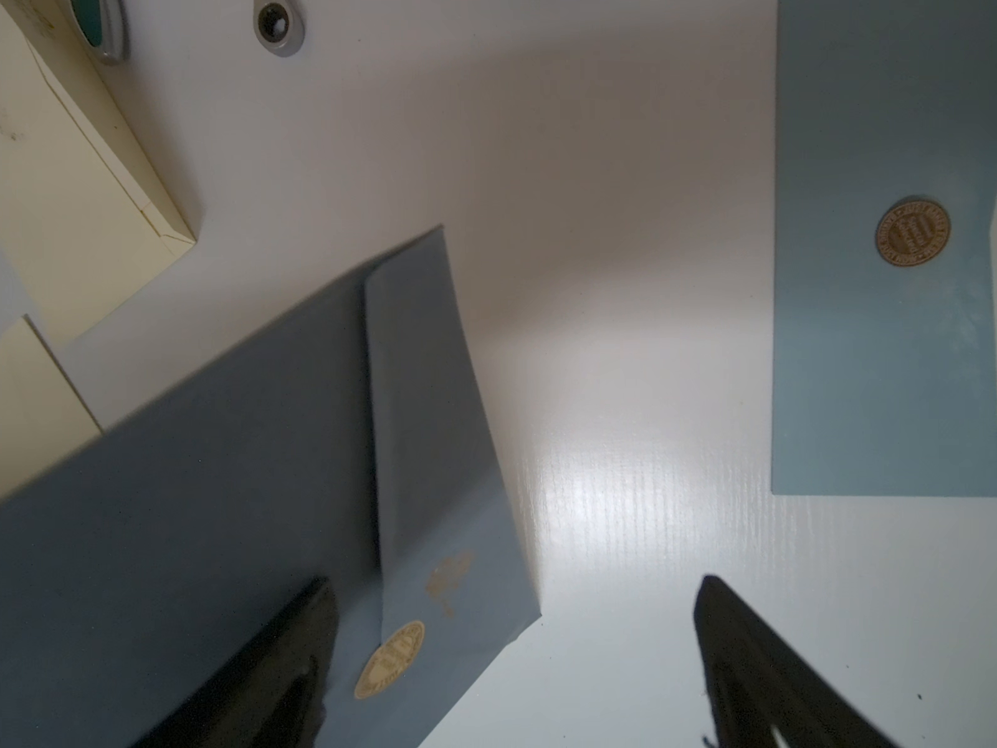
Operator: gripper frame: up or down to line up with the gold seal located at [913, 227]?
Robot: up
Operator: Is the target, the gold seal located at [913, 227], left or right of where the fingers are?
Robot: right
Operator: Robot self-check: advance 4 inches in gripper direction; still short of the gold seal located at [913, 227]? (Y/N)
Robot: Y
